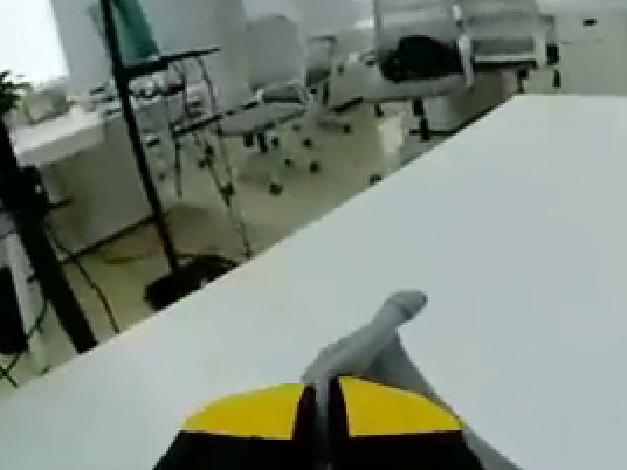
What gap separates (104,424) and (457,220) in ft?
1.163

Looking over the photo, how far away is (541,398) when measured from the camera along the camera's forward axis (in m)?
0.252

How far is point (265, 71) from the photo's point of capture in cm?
319.1

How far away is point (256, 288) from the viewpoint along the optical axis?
433 millimetres

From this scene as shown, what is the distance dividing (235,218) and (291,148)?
1181 mm

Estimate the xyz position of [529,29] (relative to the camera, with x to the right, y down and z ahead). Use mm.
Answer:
(1133, -1032, 2240)

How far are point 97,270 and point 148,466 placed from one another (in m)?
2.497

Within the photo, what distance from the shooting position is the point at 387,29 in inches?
101.51

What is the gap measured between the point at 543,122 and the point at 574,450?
1.843 feet

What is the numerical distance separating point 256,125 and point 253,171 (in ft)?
2.158

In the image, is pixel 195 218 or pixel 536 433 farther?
pixel 195 218

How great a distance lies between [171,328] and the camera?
1.312 ft

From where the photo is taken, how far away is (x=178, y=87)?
6.349 ft

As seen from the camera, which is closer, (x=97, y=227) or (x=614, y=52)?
(x=614, y=52)

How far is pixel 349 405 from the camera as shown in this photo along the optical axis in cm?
10.3

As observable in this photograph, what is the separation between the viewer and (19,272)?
169.0cm

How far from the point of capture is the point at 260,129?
2.749m

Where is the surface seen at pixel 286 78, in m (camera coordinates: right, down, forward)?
(-0.176, -1.026, 3.150)

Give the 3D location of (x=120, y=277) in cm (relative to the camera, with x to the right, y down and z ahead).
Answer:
(-98.0, 23.6, 241.0)

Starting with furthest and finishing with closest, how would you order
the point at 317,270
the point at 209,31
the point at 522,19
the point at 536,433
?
1. the point at 209,31
2. the point at 522,19
3. the point at 317,270
4. the point at 536,433

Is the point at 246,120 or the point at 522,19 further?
the point at 246,120

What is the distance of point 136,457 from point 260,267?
0.231 meters

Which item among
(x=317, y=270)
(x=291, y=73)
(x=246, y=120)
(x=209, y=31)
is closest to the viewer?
(x=317, y=270)
